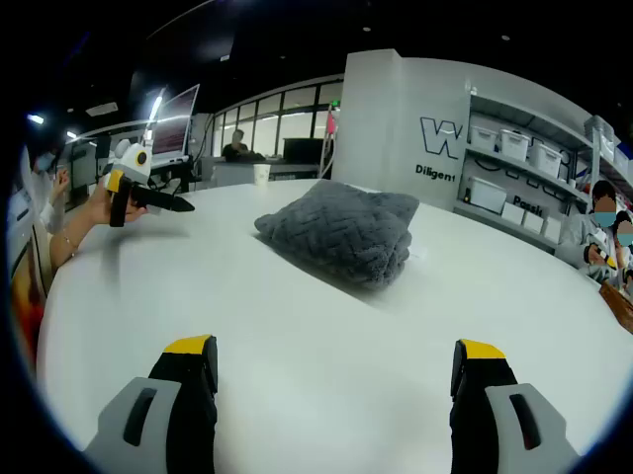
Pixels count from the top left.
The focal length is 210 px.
Query: distance camera the surface at (410, 99)
Use cm. Reply in plain English.
Result: That's 199.6 cm.
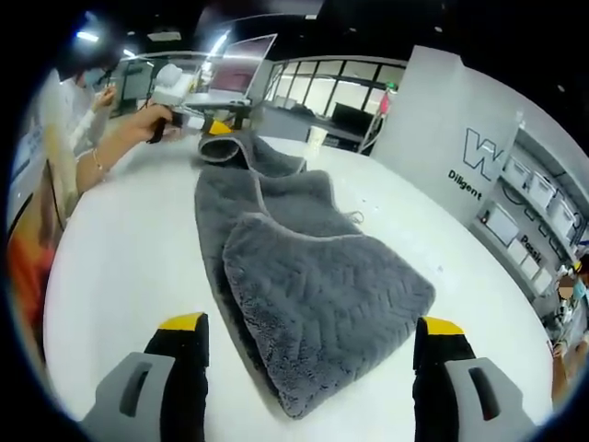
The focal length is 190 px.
Query: distance camera the surface at (381, 226)
Use cm. Reply in plain English.
Result: That's 36.6 cm.
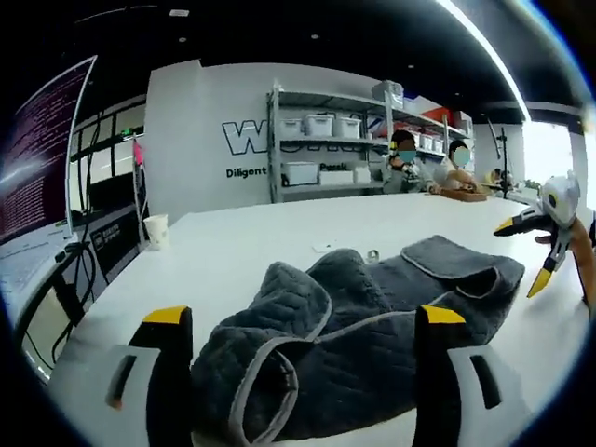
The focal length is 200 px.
Query: distance camera the surface at (326, 114)
Use cm. Reply in plain English.
Result: That's 253.7 cm.
